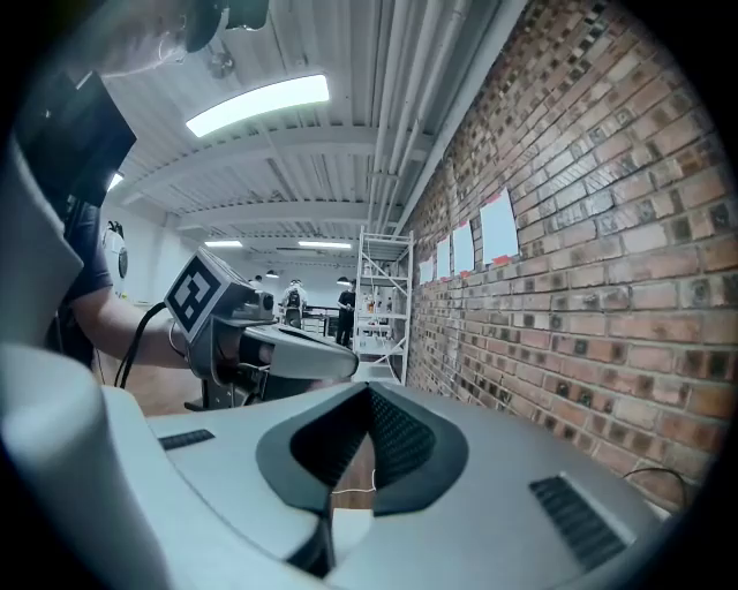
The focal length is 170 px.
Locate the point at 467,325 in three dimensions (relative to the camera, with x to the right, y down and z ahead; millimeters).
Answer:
(536, 174, 847)

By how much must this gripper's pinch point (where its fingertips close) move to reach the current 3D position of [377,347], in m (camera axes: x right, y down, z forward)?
(0.127, 0.572, 1.838)

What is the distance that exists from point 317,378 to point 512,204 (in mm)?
862

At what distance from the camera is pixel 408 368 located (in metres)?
1.76

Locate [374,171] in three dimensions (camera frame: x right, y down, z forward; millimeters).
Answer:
(77, -1351, 1695)

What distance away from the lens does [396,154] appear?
1413 mm

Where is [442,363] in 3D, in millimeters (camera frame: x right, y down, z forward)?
(503, 473, 1068)

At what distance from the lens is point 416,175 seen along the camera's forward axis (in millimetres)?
1993

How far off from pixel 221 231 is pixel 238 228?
533mm

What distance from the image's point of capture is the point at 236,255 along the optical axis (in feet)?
13.68

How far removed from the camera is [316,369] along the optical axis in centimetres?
14.0

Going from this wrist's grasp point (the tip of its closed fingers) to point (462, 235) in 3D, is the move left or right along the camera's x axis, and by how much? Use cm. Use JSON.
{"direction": "right", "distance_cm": 57.7}

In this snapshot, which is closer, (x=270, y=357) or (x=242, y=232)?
(x=270, y=357)

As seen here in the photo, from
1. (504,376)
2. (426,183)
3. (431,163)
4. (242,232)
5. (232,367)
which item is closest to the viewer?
(232,367)

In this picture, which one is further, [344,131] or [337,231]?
[337,231]

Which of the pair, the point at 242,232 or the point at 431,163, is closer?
the point at 431,163

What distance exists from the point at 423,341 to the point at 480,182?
4.074ft

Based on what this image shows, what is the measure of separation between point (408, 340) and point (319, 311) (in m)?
2.88

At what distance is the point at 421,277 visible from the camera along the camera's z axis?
1.63 m

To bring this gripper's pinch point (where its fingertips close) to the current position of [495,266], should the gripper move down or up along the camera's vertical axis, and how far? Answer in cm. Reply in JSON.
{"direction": "up", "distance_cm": 17.0}

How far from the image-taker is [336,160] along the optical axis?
1998mm

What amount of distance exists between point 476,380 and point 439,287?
0.70 metres

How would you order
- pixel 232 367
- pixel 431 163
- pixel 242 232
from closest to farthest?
pixel 232 367
pixel 431 163
pixel 242 232

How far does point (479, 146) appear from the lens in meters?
0.69

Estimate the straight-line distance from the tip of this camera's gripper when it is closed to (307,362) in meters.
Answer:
0.05

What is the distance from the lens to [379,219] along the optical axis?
283.9cm

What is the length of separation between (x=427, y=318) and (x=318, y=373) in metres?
1.39
